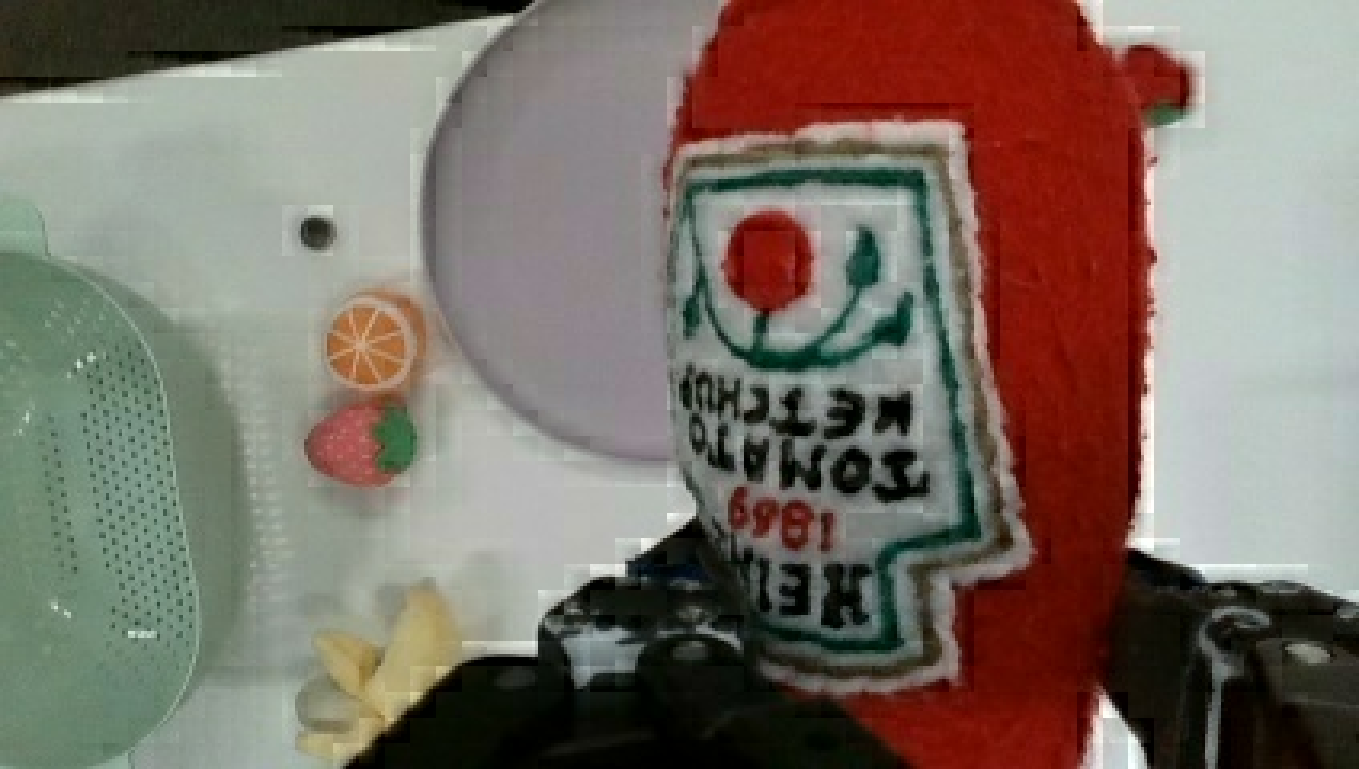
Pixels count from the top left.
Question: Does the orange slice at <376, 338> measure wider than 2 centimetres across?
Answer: yes

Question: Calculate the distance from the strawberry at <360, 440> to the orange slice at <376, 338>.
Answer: 5.0 centimetres

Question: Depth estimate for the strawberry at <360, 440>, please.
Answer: 46.0 centimetres

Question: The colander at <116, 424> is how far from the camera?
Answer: 49.2 centimetres

